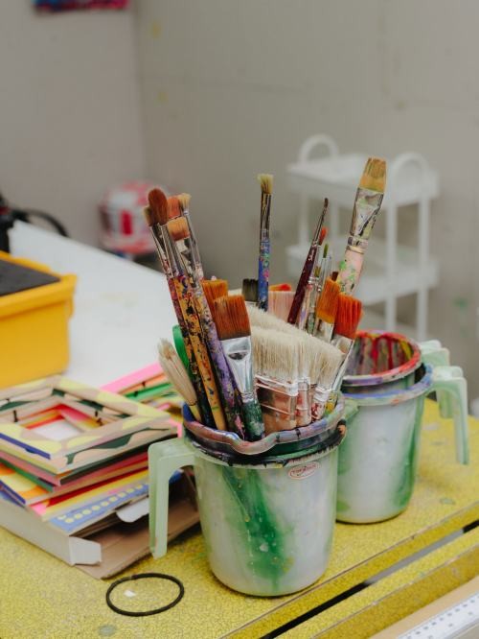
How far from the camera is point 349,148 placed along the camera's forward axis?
2713 millimetres

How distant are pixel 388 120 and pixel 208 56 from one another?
1.00 m

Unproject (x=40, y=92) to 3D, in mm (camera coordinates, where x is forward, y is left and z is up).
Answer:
(3463, 834, 950)

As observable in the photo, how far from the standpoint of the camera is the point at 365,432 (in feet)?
2.81

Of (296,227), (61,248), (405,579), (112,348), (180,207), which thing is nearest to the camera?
(180,207)

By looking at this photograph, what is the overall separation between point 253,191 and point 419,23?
3.19ft

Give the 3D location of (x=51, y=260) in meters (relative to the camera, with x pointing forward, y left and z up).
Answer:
(1.88, 0.43, 0.13)

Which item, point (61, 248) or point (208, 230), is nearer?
point (61, 248)

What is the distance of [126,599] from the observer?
0.81 m

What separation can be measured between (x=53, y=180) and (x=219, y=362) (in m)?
3.04

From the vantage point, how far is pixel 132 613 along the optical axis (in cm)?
79

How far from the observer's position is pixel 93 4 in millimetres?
3457

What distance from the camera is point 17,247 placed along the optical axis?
6.54 feet

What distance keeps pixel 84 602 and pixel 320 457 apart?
28 centimetres

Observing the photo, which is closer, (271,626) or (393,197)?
(271,626)

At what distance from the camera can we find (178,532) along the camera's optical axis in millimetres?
903

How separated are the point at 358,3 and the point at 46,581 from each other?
7.16ft

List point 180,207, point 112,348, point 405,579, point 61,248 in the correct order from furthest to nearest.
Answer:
point 61,248, point 112,348, point 405,579, point 180,207

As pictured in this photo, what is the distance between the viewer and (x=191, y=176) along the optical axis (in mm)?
3523

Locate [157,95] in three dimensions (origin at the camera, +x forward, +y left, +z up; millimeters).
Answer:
(3584, 356, 971)

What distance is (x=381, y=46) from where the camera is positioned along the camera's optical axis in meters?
2.51

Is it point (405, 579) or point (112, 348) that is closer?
point (405, 579)

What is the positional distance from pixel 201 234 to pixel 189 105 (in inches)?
21.2
